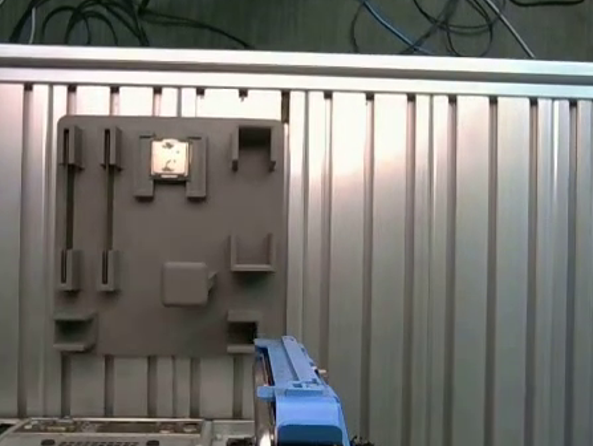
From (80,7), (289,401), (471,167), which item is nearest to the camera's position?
(289,401)

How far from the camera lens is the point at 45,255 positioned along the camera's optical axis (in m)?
0.465

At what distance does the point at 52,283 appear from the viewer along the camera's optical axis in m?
0.464

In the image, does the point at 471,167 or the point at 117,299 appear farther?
the point at 471,167

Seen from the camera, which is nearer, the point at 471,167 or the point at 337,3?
the point at 471,167

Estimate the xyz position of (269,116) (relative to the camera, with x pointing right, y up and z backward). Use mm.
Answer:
(-25, 98, -497)

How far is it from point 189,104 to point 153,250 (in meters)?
0.139

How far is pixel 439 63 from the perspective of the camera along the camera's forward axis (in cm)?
51.6

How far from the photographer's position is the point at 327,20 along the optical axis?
136.5cm

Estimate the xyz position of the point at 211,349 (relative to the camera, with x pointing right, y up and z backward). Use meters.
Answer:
(-0.077, -0.115, -0.466)

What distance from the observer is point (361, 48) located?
136.9cm

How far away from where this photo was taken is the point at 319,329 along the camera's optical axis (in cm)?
48.4

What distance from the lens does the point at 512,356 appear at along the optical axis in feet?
1.635

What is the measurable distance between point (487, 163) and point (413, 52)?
953mm

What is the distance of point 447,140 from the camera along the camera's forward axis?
0.513m

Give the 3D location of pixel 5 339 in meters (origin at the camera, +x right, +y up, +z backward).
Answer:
(-0.266, -0.106, -0.456)

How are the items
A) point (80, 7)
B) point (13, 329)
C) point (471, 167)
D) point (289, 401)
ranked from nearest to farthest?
1. point (289, 401)
2. point (13, 329)
3. point (471, 167)
4. point (80, 7)

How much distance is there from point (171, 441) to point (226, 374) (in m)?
0.087

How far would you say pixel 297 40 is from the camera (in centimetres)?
135.4

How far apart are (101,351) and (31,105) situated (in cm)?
23.5

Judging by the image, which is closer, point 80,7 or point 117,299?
point 117,299

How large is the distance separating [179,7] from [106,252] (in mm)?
1056

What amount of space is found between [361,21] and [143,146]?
1051 mm
